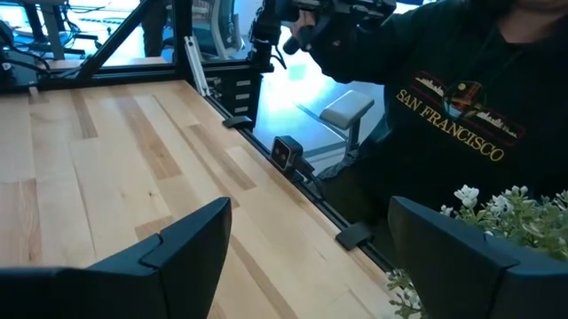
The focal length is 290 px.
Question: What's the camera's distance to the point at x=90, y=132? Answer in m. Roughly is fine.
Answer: 0.51 m

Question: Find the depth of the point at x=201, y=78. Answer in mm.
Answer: 717 mm

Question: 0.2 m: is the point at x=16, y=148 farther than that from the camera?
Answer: yes

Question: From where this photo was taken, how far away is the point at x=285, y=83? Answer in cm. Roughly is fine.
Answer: 334 cm

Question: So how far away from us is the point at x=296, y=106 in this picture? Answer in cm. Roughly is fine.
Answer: 285 cm

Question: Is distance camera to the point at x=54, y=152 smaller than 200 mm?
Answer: no

